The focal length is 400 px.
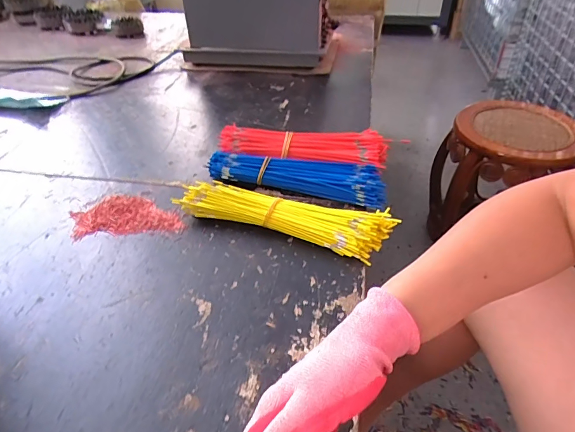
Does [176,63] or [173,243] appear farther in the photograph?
[176,63]

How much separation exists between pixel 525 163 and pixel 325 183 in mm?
648

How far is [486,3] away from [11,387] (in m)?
2.312

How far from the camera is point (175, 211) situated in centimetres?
52.5

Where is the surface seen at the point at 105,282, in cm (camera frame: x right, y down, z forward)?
(-20.5, 7.5, 44.4)

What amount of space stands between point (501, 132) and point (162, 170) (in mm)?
850

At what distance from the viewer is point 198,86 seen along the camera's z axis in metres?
0.855

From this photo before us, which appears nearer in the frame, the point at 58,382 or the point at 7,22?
the point at 58,382

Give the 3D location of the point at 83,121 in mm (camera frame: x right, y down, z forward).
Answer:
(-381, -177, 738)

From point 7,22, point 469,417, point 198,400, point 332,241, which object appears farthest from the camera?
point 7,22

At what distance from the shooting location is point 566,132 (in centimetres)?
100.6

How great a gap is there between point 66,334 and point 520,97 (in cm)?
156.3

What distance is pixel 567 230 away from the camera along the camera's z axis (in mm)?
297

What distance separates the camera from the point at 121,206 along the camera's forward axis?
1.755 ft

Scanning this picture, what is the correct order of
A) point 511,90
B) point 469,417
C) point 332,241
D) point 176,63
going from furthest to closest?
point 511,90
point 176,63
point 469,417
point 332,241

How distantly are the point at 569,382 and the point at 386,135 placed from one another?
4.830 ft

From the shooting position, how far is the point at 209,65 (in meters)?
0.913

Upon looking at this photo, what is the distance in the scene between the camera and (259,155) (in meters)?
0.583

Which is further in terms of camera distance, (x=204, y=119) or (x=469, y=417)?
(x=469, y=417)

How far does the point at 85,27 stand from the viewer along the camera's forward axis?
113.1 cm

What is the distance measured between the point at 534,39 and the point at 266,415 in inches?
59.40

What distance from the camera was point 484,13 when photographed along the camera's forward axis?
1957 millimetres

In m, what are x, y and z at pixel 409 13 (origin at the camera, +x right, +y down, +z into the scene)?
(0.730, -1.211, 2.360)
